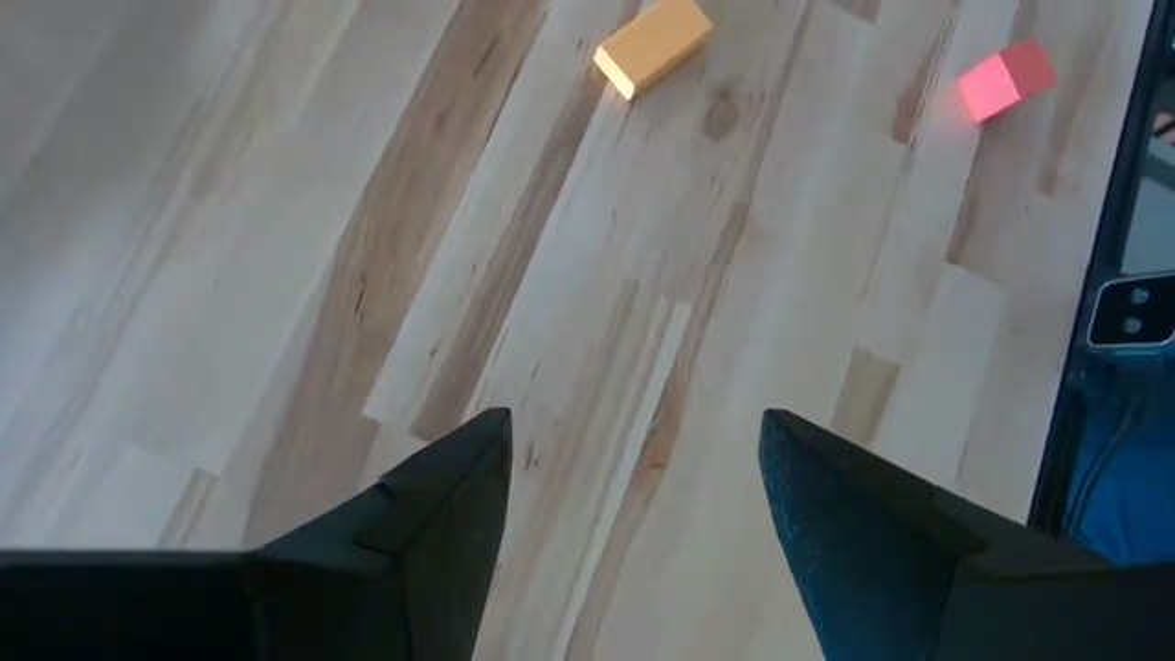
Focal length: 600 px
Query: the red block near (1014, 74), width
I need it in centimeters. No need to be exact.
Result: 3 cm
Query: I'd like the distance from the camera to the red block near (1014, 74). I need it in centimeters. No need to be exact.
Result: 33 cm
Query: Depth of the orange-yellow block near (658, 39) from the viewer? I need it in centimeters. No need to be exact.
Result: 31 cm
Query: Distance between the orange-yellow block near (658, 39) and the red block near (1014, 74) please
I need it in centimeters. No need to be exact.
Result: 20 cm
